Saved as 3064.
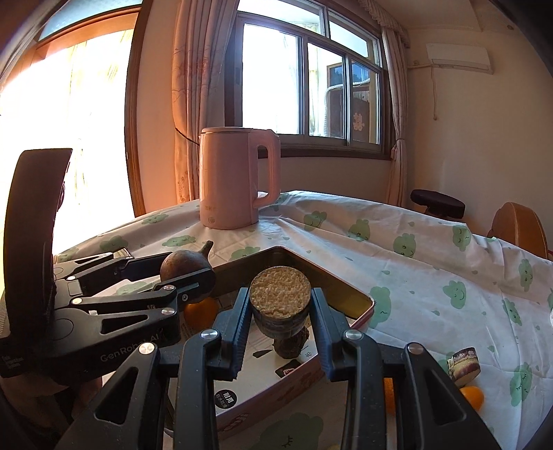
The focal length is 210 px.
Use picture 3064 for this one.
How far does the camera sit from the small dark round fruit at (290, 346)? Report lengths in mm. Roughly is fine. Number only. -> 157
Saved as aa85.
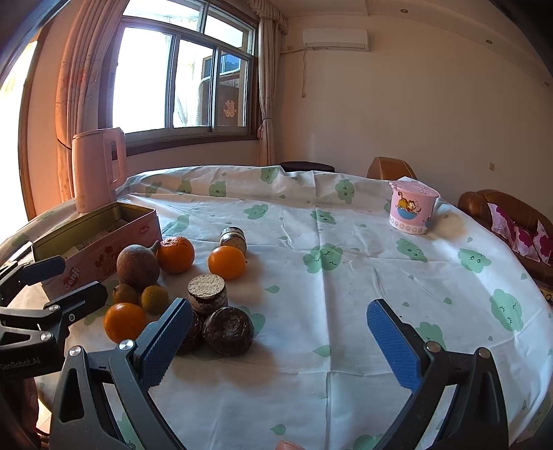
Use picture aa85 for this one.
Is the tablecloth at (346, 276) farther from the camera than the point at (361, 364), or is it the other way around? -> tablecloth at (346, 276)
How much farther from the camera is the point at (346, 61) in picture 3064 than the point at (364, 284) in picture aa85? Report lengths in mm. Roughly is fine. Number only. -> 1113
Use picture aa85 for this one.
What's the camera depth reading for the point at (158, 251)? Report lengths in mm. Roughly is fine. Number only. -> 206
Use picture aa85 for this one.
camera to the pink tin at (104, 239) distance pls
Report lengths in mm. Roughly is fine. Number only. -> 186
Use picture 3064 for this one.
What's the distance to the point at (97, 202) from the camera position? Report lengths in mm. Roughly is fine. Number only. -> 779
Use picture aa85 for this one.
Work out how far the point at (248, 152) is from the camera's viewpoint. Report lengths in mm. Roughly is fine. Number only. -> 2213
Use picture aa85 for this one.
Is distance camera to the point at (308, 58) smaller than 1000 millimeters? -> no
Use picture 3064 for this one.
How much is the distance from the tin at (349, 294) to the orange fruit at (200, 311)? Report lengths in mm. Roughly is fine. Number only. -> 148
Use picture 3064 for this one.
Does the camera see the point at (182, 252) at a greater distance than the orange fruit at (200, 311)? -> no
